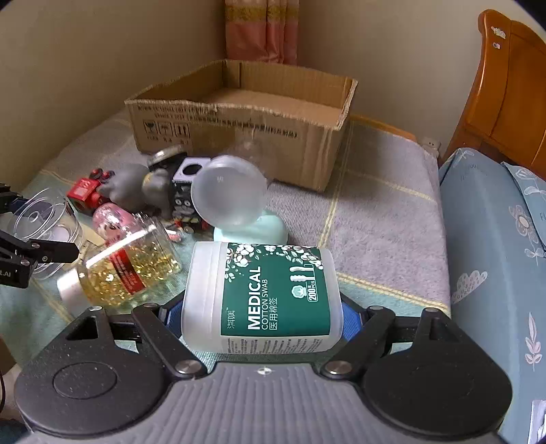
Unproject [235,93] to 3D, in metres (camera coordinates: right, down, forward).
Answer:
(-0.051, -0.258, 0.413)

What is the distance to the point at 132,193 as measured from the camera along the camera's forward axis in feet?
0.676

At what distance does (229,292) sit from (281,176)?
0.171 metres

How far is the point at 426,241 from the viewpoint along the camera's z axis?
0.225m

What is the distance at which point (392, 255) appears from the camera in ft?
0.699

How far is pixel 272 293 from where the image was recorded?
11.1cm

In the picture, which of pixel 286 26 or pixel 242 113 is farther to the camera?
pixel 286 26

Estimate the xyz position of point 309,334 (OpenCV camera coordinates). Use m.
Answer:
(0.020, 0.044, 0.105)

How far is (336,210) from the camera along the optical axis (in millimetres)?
246

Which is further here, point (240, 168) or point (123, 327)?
point (240, 168)

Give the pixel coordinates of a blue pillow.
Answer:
(530, 191)

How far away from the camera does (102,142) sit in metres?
0.324

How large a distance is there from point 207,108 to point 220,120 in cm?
1.9

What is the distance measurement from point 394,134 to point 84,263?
0.468 metres

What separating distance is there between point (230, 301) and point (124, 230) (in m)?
0.130

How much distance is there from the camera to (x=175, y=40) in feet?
1.669

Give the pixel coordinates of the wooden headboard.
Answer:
(505,85)

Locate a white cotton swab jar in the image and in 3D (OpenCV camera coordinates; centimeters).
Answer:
(263, 294), at (0.0, 2.6, 11.1)

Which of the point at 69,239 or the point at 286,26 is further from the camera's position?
the point at 286,26

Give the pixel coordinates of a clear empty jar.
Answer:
(229, 195)

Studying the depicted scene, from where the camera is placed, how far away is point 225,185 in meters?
0.167
